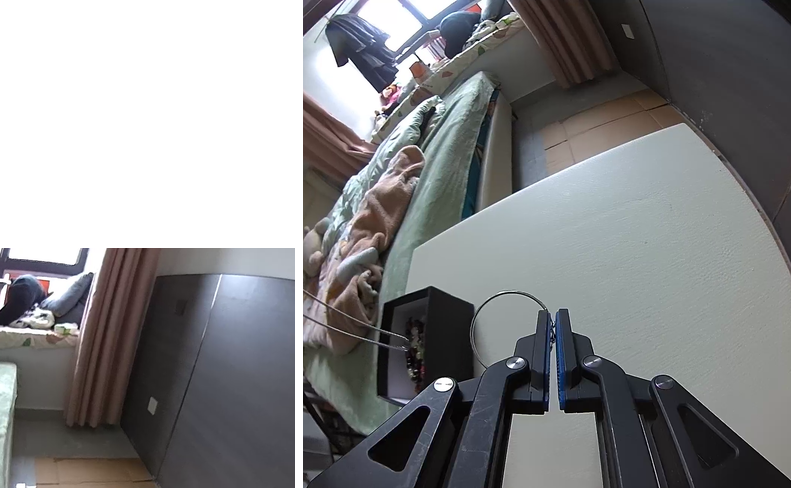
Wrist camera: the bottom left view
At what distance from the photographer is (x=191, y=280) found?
137.8 cm

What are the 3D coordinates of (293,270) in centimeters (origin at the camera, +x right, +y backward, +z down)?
(53.0, -79.0, -40.1)

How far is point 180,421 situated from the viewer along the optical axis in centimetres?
126.8

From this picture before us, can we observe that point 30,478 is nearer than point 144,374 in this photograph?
Yes

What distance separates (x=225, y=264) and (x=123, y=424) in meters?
1.349

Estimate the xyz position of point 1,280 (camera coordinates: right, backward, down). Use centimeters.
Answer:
(-94.8, -146.1, -66.3)

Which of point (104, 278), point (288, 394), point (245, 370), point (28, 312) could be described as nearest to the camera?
point (288, 394)

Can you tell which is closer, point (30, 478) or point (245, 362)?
point (245, 362)

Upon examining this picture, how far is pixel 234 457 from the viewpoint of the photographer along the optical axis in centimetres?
89.2

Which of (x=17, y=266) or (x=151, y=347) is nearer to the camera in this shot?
(x=151, y=347)

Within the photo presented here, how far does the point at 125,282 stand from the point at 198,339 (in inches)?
25.13

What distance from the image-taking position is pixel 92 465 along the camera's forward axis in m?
1.387

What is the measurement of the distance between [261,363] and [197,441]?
18.72 inches

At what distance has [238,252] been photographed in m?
1.071

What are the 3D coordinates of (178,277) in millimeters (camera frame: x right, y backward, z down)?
(189, -1503, -568)

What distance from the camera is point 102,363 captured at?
1.649 meters

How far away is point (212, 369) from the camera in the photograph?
1.122m

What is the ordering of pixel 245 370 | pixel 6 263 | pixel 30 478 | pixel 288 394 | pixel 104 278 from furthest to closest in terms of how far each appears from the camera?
1. pixel 6 263
2. pixel 104 278
3. pixel 30 478
4. pixel 245 370
5. pixel 288 394

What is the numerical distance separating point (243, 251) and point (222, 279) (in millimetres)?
175

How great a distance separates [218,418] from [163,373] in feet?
1.787

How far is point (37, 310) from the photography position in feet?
6.095

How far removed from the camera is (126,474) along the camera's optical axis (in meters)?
1.388

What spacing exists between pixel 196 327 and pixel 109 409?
0.912 metres
